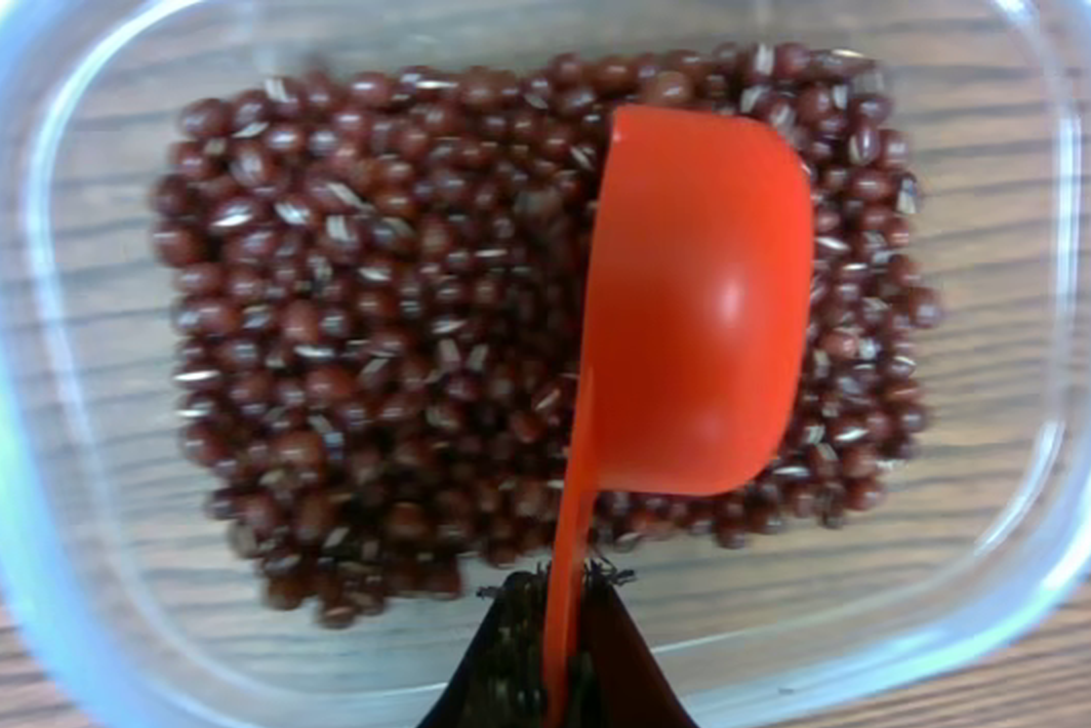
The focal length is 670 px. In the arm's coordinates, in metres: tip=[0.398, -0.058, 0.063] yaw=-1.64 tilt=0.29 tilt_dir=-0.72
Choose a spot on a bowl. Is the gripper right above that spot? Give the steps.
Bowl: at (806, 622)
Going straight down, the gripper lands at: (544, 519)
Gap right in the picture: about 0.077 m
Gap up in the picture: about -0.053 m
Picture right, in the arm's axes = (cos(yaw), sin(yaw)) = (cos(-1.64), sin(-1.64)) = (-0.069, -0.998)
Picture up, in the arm's axes = (-sin(yaw), cos(yaw)) = (0.998, -0.069)
Move = gap right * picture right + gap up * picture up = 0.077 * (-0.069, -0.998) + (-0.053) * (0.998, -0.069) = (-0.058, -0.073) m
Goal = tip + move = (0.398, -0.058) + (-0.058, -0.073) = (0.340, -0.131) m
Distance to move = sqrt((-0.058)^2 + (-0.073)^2) = 0.093 m
Lined up (within 0.02 m)? 0.093 >= 0.02, so no
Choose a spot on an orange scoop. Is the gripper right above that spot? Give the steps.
Orange scoop: at (700, 257)
Going straight down, the gripper lands at: (544, 519)
Gap right in the picture: about 0.020 m
Gap up in the picture: about 0.049 m
Picture right, in the arm's axes = (cos(yaw), sin(yaw)) = (cos(-1.64), sin(-1.64)) = (-0.069, -0.998)
Picture up, in the arm's axes = (-sin(yaw), cos(yaw)) = (0.998, -0.069)
Move = gap right * picture right + gap up * picture up = 0.020 * (-0.069, -0.998) + 0.049 * (0.998, -0.069) = (0.048, -0.023) m
Goal = tip + move = (0.398, -0.058) + (0.048, -0.023) = (0.446, -0.081) m
Distance to move = sqrt(0.048^2 + (-0.023)^2) = 0.053 m
Lined up (within 0.02 m)? 0.053 >= 0.02, so no
